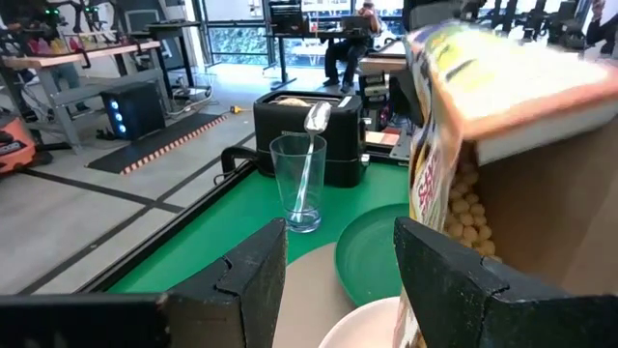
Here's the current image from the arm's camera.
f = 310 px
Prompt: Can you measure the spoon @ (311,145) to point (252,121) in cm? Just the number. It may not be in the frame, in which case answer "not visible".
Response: 315.4

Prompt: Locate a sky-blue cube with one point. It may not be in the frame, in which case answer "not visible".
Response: not visible

